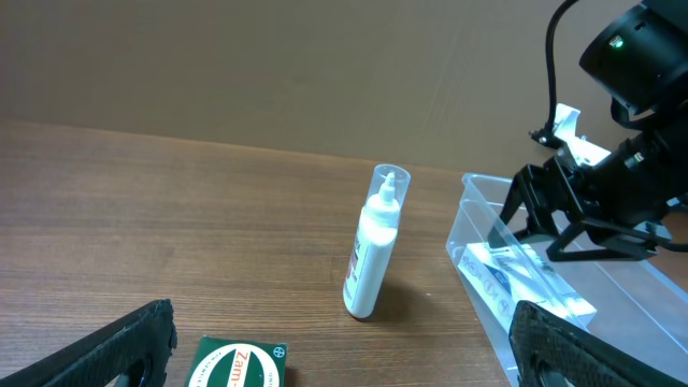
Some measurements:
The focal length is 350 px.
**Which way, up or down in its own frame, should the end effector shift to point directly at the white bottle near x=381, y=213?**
down

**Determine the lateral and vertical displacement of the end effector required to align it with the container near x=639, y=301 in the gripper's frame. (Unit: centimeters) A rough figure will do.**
25 centimeters right, then 14 centimeters down

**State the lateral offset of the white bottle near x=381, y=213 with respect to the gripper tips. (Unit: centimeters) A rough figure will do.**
3 centimeters right

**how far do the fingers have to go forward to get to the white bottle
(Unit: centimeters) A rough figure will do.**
17 centimeters

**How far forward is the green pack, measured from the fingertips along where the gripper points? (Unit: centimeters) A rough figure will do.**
8 centimeters

